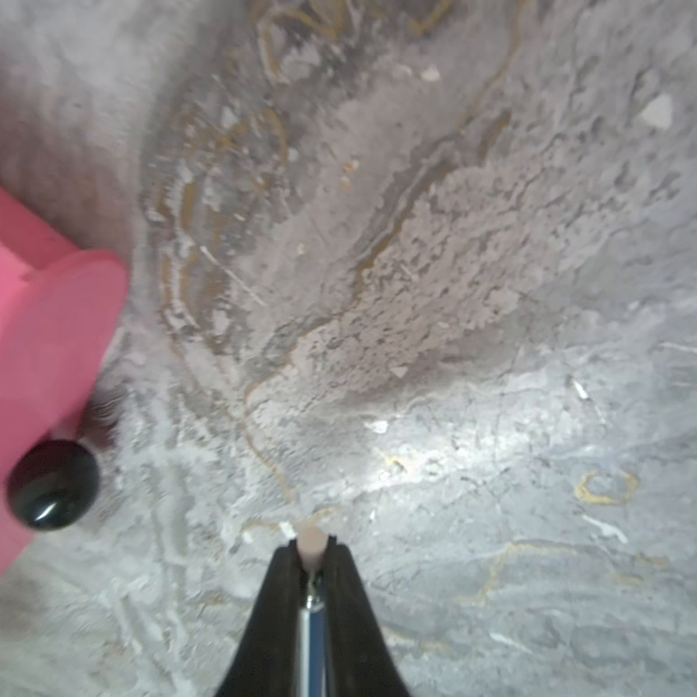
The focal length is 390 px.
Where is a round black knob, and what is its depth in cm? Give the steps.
Location: (56, 475)
Edges: (24, 456), (82, 514)
Span in pixels = √((82 − 24)² + (514 − 456)²) = 82 px
Actual span ≈ 2.8 cm
Depth = focal length × actual span / span in pixels = 390 × 2.8 / 82 = 13.3 cm
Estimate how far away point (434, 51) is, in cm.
8.8
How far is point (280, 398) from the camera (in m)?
0.131
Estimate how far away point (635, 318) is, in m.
0.092
